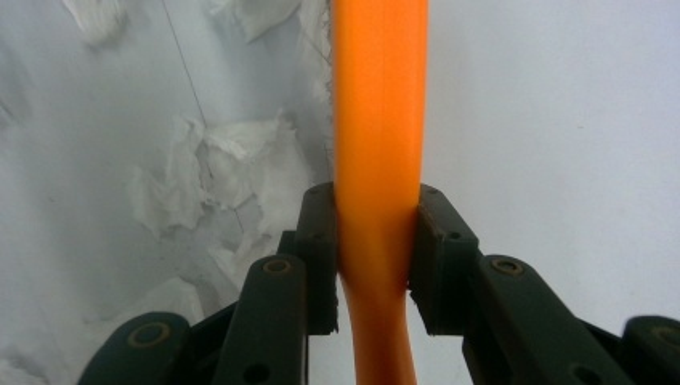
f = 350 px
[request] Is the orange brush handle at x=380, y=121 nearer the camera than the spot at pixel x=483, y=182, or is it the reverse?
[reply] The orange brush handle at x=380, y=121.
[request] Please identify which of the white table at x=562, y=103 and the spot at pixel x=411, y=212 is nearest the camera.
[reply] The spot at pixel x=411, y=212.
[request] The spot at pixel x=124, y=141 — depth? (Unit: centimetres)
[reply] 15.2 cm.
[request] Is the spot at pixel x=632, y=87 more than 37 cm from where the picture was taken? (Y/N)
[reply] N.
